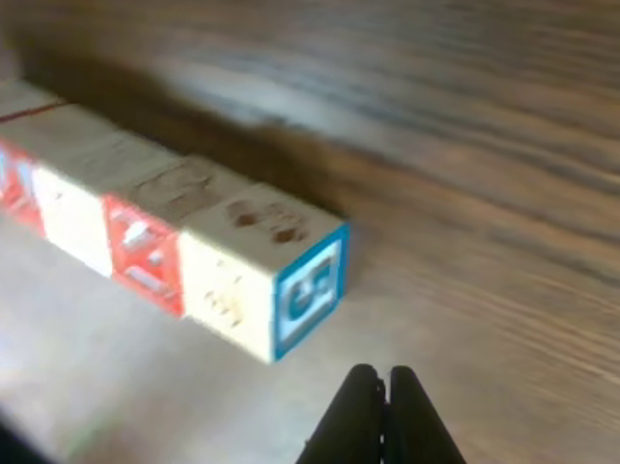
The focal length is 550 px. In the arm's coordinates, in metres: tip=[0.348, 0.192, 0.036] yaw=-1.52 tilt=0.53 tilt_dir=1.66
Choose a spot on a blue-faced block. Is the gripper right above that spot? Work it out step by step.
Blue-faced block: at (286, 281)
Going straight down, the gripper lands at: (476, 268)
Offset right in the image ≈ -0.036 m
Offset up in the image ≈ -0.002 m
Image right, in the arm's axes = (cos(yaw), sin(yaw)) = (cos(-1.52), sin(-1.52)) = (0.051, -0.999)
Image up, in the arm's axes = (-sin(yaw), cos(yaw)) = (0.999, 0.051)
Move = offset right × image right + offset up × image up = -0.036 × (0.051, -0.999) + (-0.002) × (0.999, 0.051) = (-0.004, 0.036) m
Goal = tip + move = (0.348, 0.192) + (-0.004, 0.036) = (0.344, 0.228) m
Distance to move = √((-0.004)² + 0.036²) = 0.036 m
Lined up (within 0.02 m)? 0.036 ≥ 0.02, so no
